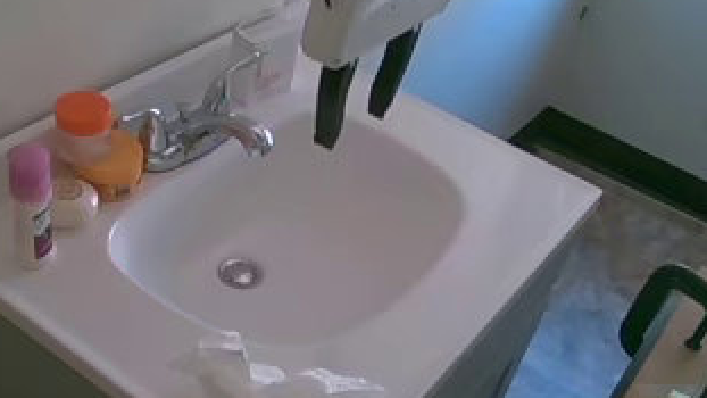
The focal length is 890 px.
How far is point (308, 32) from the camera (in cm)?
68.8
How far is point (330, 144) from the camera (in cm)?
79.0
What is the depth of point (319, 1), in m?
0.672
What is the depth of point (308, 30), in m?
0.687
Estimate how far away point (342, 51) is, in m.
0.688
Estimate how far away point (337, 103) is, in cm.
75.5
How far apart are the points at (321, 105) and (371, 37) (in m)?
0.077
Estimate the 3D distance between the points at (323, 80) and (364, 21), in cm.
7.1
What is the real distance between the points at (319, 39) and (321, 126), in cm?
11.2
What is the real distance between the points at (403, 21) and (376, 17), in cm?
5.6
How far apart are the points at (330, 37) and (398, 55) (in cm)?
15.1
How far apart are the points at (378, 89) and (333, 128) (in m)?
0.091
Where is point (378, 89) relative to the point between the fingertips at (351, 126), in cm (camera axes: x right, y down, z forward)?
2.7, -3.6, 1.2
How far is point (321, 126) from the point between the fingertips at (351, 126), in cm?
5.4
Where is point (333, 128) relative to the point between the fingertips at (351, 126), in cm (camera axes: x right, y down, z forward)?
-2.0, 1.1, -5.1
